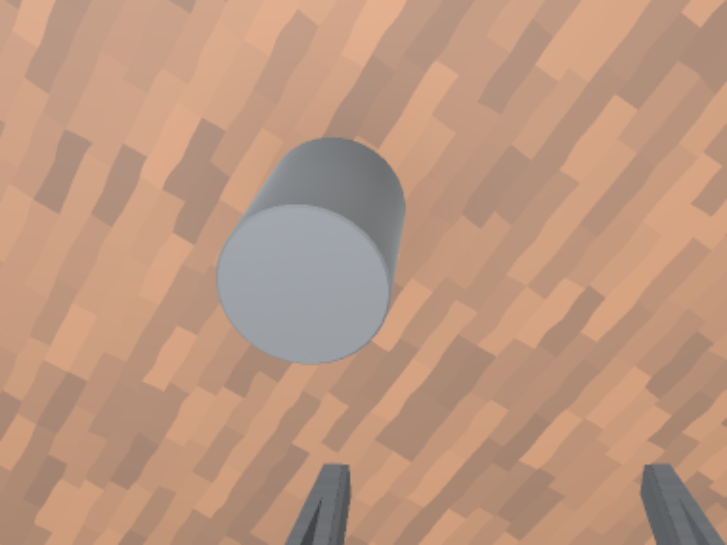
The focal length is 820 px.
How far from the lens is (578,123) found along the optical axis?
245mm

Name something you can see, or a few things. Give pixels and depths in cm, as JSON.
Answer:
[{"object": "cylinder", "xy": [314, 253], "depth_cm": 20.3}]

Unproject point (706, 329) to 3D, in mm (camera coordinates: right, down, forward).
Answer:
(116, 19, 268)

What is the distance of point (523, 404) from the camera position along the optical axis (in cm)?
28.7

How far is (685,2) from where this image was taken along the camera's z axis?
22.9 cm

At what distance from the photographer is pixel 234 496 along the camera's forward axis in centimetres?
31.6

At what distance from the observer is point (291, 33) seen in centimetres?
24.5

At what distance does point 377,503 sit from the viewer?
31.1 centimetres

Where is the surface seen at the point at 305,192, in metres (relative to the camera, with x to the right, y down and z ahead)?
(-0.014, -0.019, 0.207)

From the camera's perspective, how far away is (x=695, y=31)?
0.232 metres

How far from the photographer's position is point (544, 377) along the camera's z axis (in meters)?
0.281
